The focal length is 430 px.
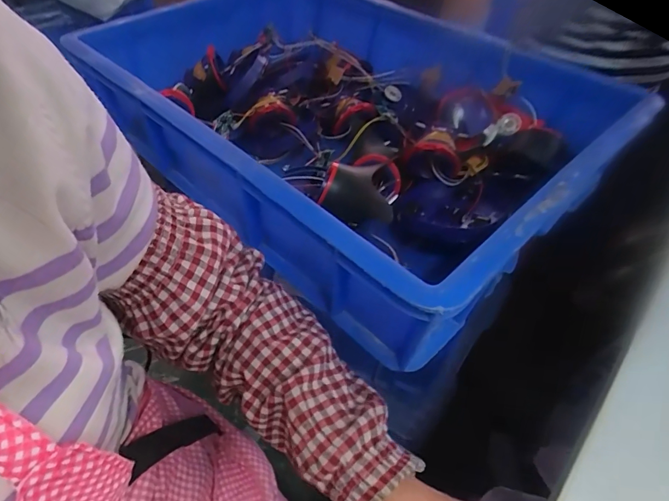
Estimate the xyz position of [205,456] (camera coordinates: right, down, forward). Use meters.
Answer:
(-0.125, 0.200, 0.397)

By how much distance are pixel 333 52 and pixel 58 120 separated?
513 millimetres

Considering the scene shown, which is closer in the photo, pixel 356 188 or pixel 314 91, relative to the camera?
pixel 356 188

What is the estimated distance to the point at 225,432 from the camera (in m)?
0.46

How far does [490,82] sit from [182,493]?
24.68 inches

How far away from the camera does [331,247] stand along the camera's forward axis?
324mm

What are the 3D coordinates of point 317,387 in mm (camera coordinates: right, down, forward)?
(-13, 98, 302)

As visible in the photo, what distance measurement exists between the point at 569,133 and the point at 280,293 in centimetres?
42.9

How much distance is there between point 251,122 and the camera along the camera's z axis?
22.37 inches

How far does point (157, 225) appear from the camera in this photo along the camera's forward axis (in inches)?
10.49

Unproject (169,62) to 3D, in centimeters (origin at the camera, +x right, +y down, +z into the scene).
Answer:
(-23.7, -26.9, 59.9)

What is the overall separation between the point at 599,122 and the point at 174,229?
52.5 cm

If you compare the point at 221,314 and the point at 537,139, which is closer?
the point at 221,314

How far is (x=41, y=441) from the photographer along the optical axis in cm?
17.4

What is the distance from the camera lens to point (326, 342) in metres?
0.32

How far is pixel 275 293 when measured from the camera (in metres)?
0.35

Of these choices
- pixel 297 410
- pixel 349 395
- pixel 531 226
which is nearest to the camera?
pixel 297 410

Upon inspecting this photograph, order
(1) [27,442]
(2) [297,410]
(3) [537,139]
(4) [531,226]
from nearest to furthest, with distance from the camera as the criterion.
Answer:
(1) [27,442] → (2) [297,410] → (4) [531,226] → (3) [537,139]

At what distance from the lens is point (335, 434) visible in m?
0.28

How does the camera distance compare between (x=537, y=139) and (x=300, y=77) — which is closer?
(x=537, y=139)

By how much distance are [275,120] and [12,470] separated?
492mm

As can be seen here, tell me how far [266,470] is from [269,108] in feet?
1.40

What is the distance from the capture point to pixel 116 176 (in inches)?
9.08
